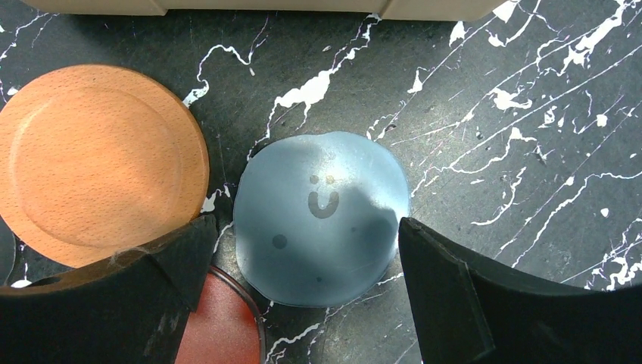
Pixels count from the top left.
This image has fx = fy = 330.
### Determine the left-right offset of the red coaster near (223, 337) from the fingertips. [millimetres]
left by 39mm

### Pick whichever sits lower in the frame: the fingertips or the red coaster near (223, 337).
the red coaster near (223, 337)

